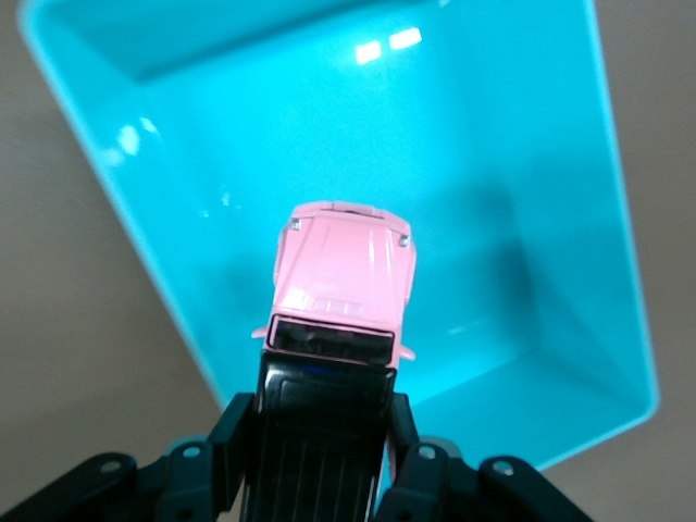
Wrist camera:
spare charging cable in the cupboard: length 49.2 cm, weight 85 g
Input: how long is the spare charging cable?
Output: the spare charging cable is 49.2 cm long.
Input: Is it the spot at <439, 24> or the spot at <100, 492> that's farther from the camera? Answer in a sentence.
Output: It would be the spot at <439, 24>.
Input: Distance of the spot at <675, 455> relative to the bin @ <566, 326>? Measure in inches. Tell me briefly.
Output: Estimated: 10.7 inches.
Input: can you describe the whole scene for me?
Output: a black gripper is holding a pink toy car with a black roof and back. below it is a bright blue plastic bin with shiny reflections, and nothing else seems to be inside. the bin sits on a plain grey-brown surface.
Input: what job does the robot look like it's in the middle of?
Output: moving a toy car into or out of a bin
Input: The bin @ <566, 326> nearer to the lens than the spot at <675, 455>?
Output: Yes.
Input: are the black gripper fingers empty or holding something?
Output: they're holding something, a pink and black toy car.
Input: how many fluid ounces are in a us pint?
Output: 16 fluid ounces
